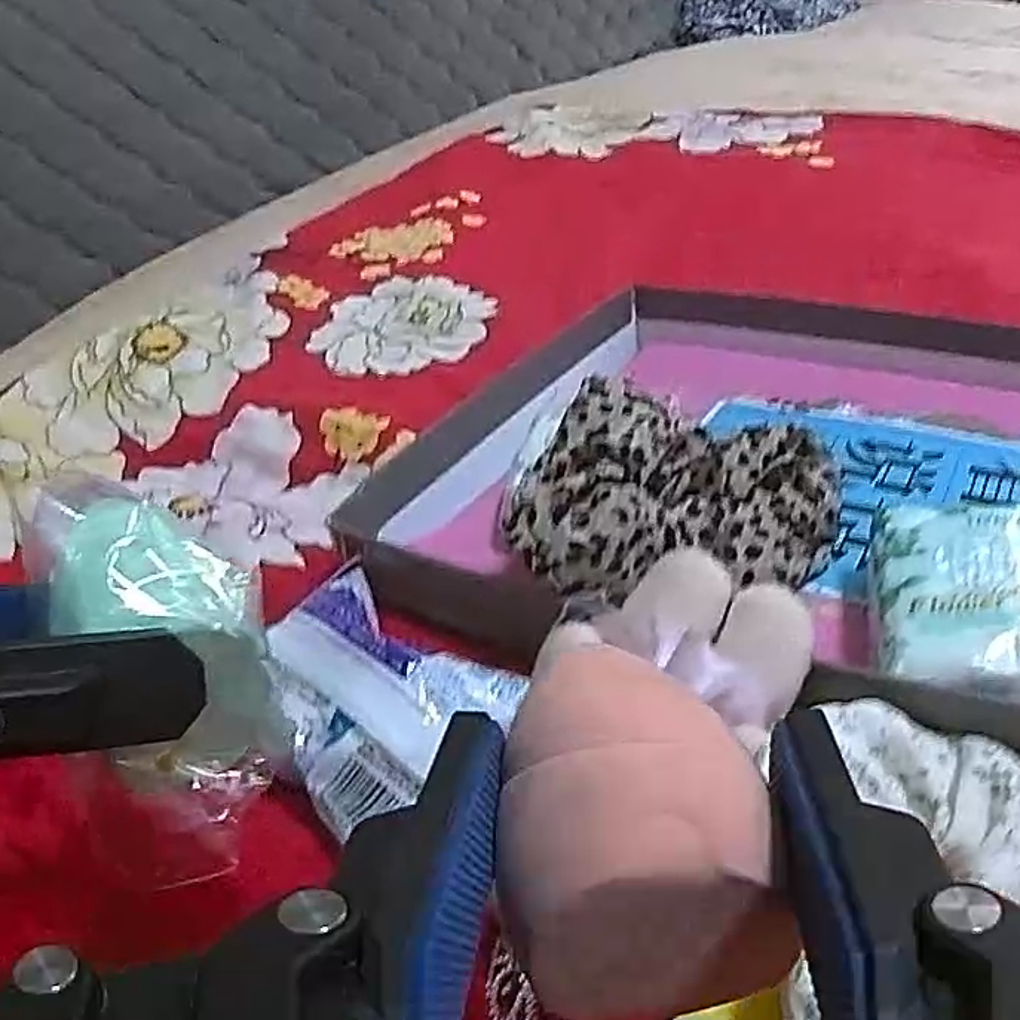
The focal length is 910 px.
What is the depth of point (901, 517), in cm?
27.3
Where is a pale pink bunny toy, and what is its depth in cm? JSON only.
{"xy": [639, 900], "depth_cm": 9.9}
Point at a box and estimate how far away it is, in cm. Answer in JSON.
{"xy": [894, 351], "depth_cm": 41.0}
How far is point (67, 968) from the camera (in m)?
0.065
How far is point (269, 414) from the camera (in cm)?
41.9
